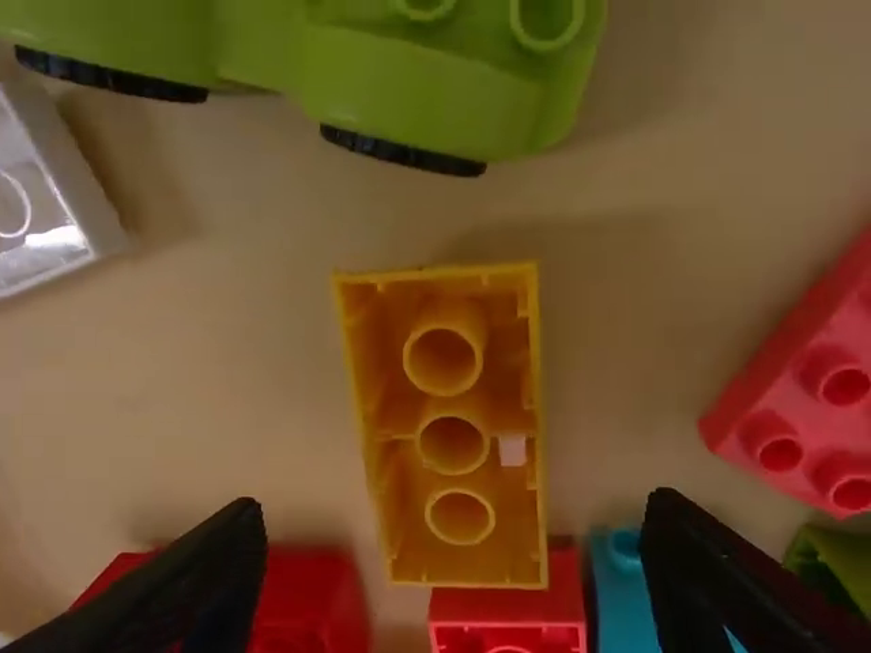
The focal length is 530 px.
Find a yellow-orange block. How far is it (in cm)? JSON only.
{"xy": [452, 426], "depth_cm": 10.1}
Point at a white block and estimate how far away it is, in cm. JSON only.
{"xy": [48, 204], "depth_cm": 10.4}
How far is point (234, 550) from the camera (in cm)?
7.5
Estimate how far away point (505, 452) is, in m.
0.104
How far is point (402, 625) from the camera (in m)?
0.146
